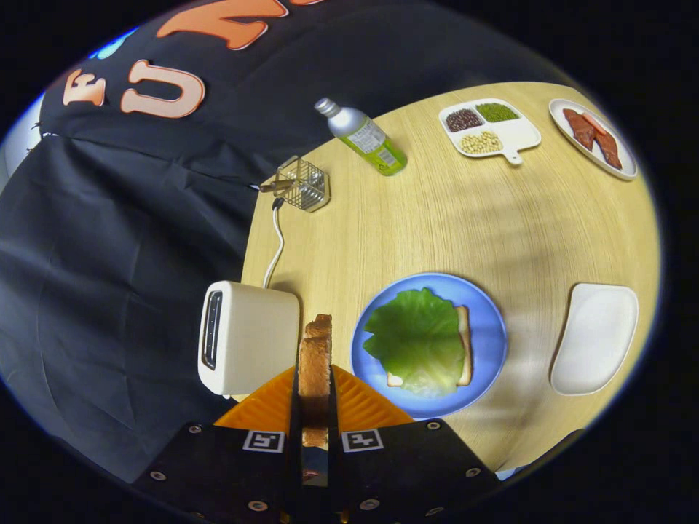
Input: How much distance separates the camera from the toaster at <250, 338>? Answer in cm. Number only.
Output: 34.2
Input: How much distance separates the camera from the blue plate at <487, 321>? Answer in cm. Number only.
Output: 23.7
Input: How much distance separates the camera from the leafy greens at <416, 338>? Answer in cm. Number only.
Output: 27.7
